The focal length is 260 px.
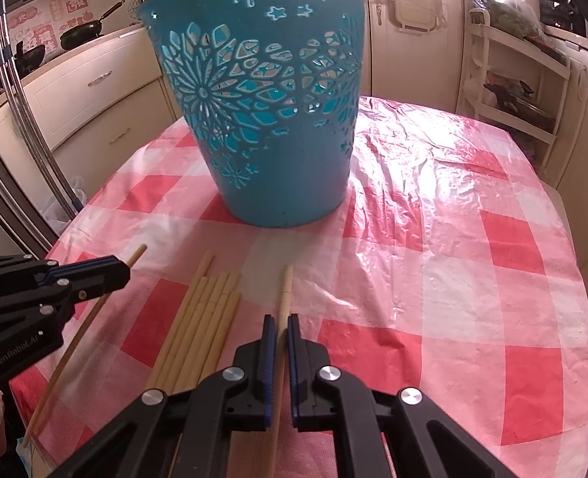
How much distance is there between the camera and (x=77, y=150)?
78.6 cm

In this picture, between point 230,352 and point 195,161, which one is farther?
point 195,161

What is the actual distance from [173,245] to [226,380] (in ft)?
0.43

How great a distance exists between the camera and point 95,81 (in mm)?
728

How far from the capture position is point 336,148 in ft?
0.47

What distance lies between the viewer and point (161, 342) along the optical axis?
125 mm

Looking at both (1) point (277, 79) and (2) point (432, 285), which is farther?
(2) point (432, 285)

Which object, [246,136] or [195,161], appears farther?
[195,161]

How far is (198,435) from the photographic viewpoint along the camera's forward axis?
4.6cm

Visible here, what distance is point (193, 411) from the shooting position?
0.05m

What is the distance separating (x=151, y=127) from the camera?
1.20 m

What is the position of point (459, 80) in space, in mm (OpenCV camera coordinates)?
(658, -642, 730)

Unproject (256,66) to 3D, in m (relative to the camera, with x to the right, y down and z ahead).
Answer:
(-0.015, -0.073, 0.091)

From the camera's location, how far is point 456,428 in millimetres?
46

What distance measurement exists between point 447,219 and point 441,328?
0.283ft

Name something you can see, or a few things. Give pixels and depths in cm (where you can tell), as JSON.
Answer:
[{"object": "red-and-white checked plastic cloth", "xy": [471, 230], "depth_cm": 15.8}, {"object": "white shelf rack", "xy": [513, 83]}, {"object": "single chopstick", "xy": [136, 254], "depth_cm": 16.4}, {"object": "tall teal cut-out basket", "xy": [264, 125], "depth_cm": 11.6}]

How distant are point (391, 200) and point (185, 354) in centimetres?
17.1

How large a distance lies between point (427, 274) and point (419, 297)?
0.057 feet
